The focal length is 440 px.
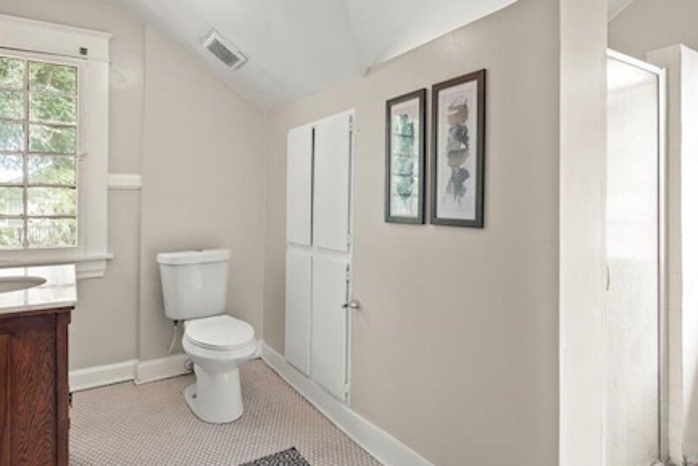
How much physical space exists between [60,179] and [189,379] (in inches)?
59.7

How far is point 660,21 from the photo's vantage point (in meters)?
2.30

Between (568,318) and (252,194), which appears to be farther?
(252,194)

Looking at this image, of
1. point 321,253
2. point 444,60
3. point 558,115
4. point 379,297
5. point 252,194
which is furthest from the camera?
point 252,194

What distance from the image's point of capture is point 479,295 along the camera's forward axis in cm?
165

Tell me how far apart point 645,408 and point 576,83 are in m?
1.41

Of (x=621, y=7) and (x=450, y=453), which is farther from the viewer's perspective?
(x=621, y=7)

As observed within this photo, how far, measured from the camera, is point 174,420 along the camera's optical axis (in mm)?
2433

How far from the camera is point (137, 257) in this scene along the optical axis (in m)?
2.85

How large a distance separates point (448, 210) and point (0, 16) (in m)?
2.68

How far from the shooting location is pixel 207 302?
2.81 m

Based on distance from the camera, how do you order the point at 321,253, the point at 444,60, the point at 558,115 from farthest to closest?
the point at 321,253
the point at 444,60
the point at 558,115

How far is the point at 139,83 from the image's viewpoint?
2.75 m

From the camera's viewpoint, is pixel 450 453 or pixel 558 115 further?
pixel 450 453

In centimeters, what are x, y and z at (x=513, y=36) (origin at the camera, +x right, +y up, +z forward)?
(55, 67, 148)

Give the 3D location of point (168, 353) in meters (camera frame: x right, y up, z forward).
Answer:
(-1.23, -0.81, 2.98)

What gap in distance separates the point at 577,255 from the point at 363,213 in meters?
1.02

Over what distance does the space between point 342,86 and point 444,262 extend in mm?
1140

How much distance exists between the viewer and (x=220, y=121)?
3.04 meters

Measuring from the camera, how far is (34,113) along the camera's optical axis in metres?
2.47

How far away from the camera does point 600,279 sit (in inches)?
59.8

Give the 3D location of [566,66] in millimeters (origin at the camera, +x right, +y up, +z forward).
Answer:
(669, 518, 1364)

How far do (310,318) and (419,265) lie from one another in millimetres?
997
